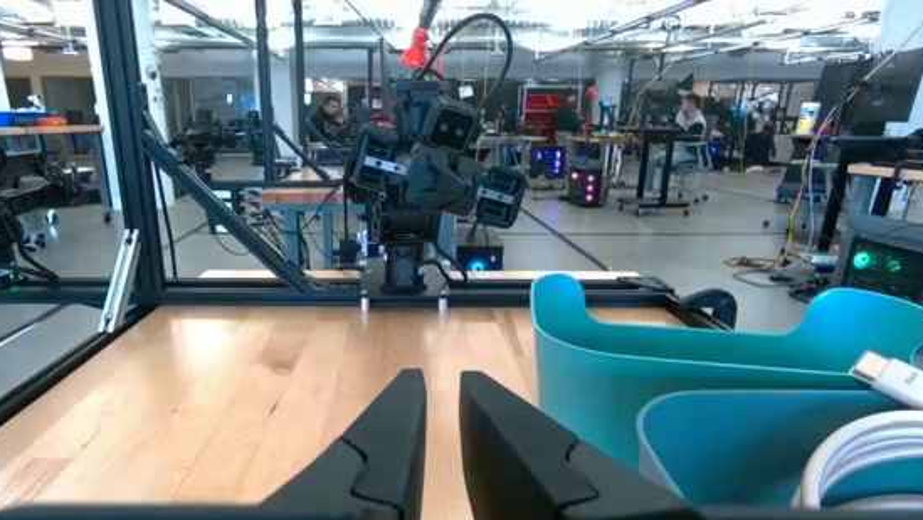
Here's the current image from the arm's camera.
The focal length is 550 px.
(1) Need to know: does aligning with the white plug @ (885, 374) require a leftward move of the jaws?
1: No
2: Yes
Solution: 1
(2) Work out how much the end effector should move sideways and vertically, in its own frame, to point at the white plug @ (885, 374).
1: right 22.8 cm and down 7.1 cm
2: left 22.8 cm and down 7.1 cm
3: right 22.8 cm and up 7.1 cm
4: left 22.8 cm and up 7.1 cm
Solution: 1
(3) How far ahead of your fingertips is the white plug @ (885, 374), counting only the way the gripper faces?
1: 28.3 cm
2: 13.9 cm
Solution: 2
